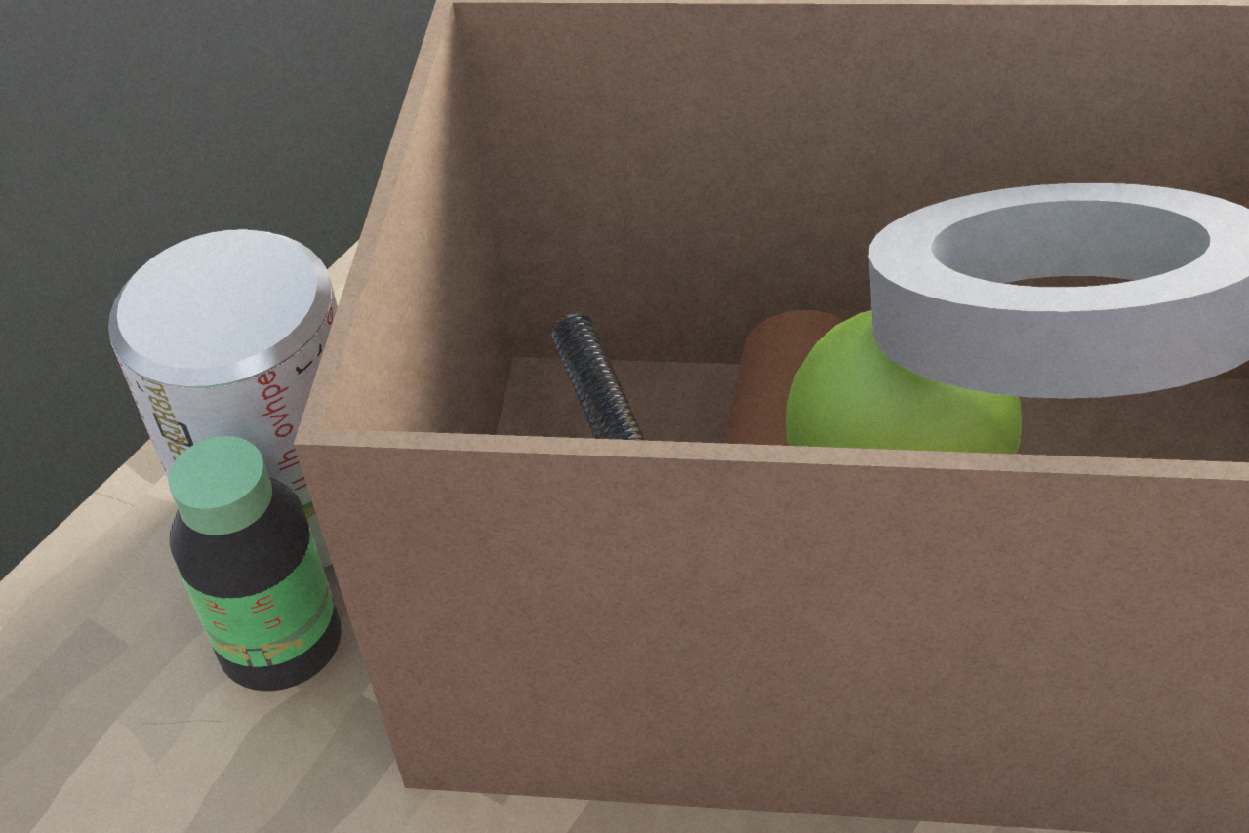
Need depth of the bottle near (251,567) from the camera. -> 21.4 inches
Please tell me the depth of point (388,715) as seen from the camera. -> 20.8 inches
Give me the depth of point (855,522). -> 17.1 inches
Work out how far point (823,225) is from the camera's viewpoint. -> 24.3 inches
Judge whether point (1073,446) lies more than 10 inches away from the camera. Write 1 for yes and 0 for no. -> 1
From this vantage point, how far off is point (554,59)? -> 22.7 inches
